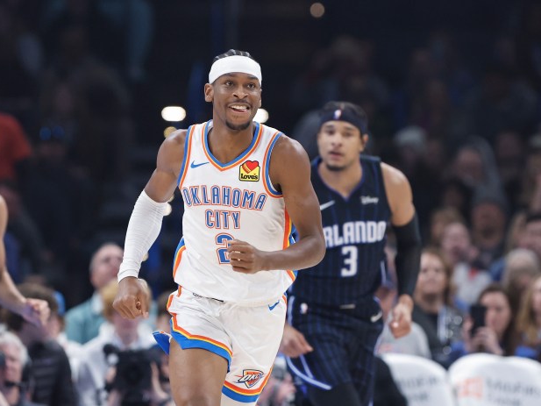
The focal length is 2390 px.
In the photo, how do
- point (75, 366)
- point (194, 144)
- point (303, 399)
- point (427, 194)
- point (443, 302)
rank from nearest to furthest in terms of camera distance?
1. point (194, 144)
2. point (303, 399)
3. point (75, 366)
4. point (443, 302)
5. point (427, 194)

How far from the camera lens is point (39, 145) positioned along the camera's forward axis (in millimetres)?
24097

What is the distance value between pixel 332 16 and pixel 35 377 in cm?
1247

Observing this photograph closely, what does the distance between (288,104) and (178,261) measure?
1467 cm

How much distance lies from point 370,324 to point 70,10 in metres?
11.3

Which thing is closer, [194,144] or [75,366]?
[194,144]

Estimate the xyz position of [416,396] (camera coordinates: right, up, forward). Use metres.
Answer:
(1.06, -1.41, 17.44)

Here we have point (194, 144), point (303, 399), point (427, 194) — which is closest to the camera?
point (194, 144)

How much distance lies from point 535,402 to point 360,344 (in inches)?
139

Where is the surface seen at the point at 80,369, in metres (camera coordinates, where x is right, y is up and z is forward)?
(-1.36, -1.19, 17.13)

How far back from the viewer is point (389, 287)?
18161 mm

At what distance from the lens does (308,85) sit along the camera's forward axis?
26.4 meters

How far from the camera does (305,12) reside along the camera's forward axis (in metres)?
28.0

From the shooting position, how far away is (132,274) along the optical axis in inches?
459

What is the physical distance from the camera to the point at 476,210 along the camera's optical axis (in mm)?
23839

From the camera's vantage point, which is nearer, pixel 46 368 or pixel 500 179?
pixel 46 368

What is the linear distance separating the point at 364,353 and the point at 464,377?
3.21m

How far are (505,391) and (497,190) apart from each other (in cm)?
758

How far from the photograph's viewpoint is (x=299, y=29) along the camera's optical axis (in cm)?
2797

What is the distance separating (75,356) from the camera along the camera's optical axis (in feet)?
57.2

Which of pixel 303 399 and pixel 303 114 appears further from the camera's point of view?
pixel 303 114

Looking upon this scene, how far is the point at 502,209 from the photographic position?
24278 mm

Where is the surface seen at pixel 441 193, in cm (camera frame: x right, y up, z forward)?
(178, 10, 2488)
